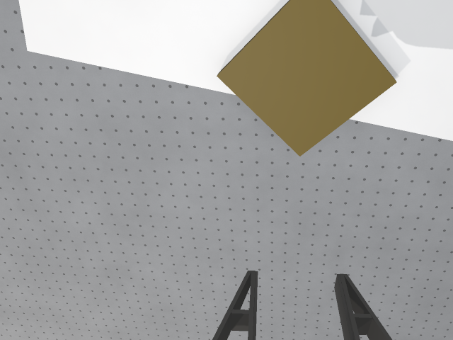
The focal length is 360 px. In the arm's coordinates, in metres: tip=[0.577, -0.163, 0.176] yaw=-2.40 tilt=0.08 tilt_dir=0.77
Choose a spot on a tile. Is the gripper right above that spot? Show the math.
Tile: at (306, 73)
Where the gripper would land: (299, 90)
Offset right in the image ≈ 0.006 m
Offset up in the image ≈ 0.015 m
Image right, in the arm's axes = (cos(yaw), sin(yaw)) = (cos(-2.40), sin(-2.40)) = (-0.737, -0.675)
Image up, in the arm's axes = (-sin(yaw), cos(yaw)) = (0.675, -0.737)
Move = offset right × image right + offset up × image up = 0.006 × (-0.737, -0.675) + 0.015 × (0.675, -0.737) = (0.006, -0.015) m
New position = tip + move = (0.577, -0.163) + (0.006, -0.015) = (0.583, -0.178) m
Length of the move = √(0.006² + (-0.015)²) = 0.016 m
Lined up (within 0.02 m)? 0.016 < 0.02, so yes
